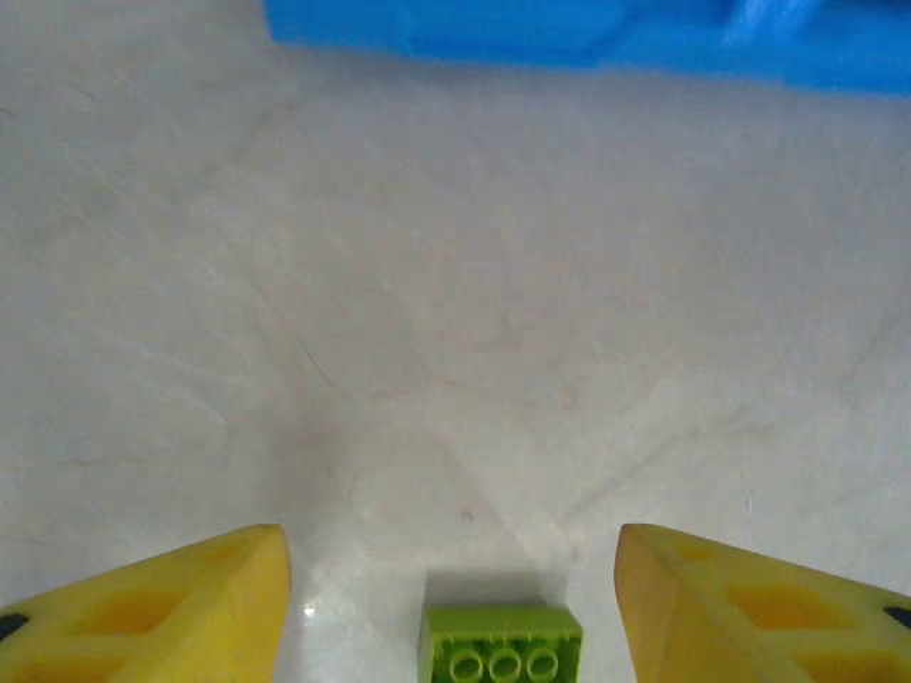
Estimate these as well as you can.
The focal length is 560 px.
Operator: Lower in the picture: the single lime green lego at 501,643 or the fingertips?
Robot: the single lime green lego at 501,643
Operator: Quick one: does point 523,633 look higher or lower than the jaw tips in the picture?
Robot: lower
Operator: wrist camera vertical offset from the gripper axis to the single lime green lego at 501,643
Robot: down 13.4 centimetres
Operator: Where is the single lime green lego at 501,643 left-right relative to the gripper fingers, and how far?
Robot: right 2.1 centimetres
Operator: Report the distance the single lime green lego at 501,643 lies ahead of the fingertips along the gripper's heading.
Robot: 8.0 centimetres
